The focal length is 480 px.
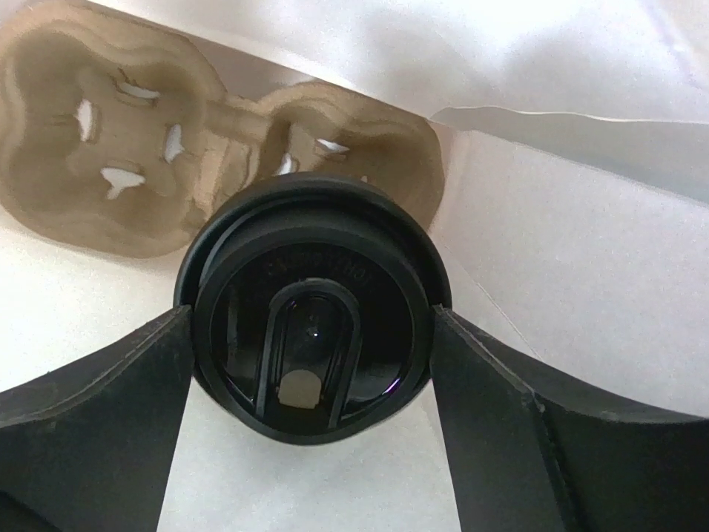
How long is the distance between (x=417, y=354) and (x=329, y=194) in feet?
0.18

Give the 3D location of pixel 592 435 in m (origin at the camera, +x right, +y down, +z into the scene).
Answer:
(0.030, 0.022, 0.064)

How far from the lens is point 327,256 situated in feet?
0.46

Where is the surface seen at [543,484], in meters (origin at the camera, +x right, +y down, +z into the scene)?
(0.029, 0.034, 0.077)

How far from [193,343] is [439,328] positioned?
72 millimetres

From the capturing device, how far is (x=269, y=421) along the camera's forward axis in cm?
14.9

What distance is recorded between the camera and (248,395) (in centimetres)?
15.2

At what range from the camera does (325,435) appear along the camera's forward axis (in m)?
0.15

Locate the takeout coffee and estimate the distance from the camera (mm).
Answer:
(310, 321), 145 mm

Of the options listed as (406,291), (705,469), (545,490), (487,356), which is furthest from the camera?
(406,291)

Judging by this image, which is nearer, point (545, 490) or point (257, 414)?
point (545, 490)

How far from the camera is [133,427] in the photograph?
0.318ft

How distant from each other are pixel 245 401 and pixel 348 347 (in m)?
0.04

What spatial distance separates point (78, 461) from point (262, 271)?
0.07m

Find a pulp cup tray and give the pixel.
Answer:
(99,165)

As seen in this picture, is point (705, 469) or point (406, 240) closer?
point (705, 469)

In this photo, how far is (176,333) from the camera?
127 millimetres

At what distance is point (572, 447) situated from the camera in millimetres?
68

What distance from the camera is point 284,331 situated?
143 mm
